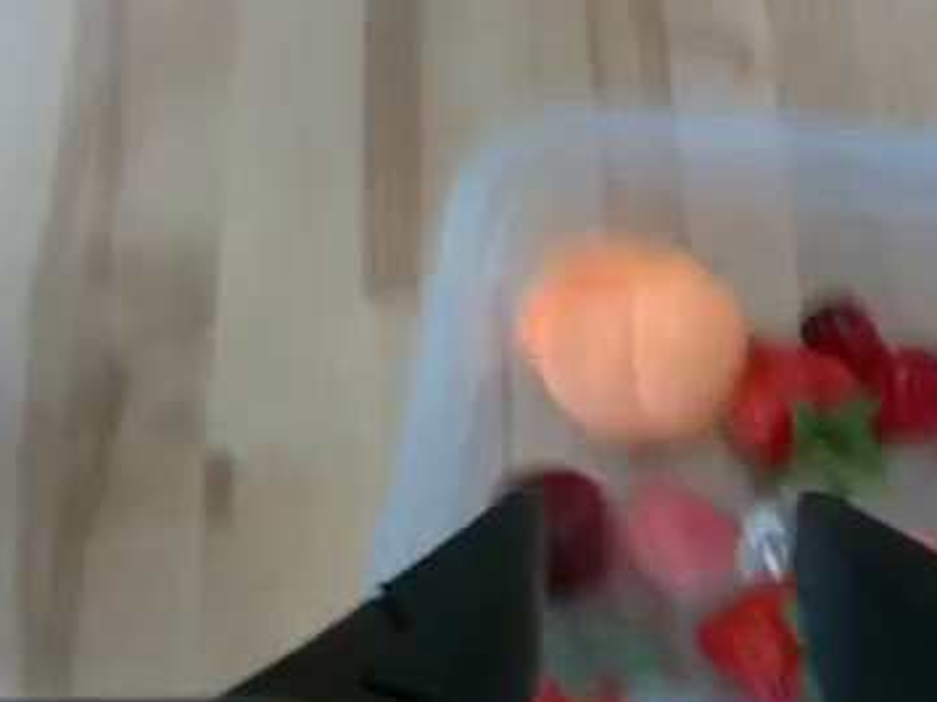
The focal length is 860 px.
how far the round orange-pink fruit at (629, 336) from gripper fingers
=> 4.3 inches
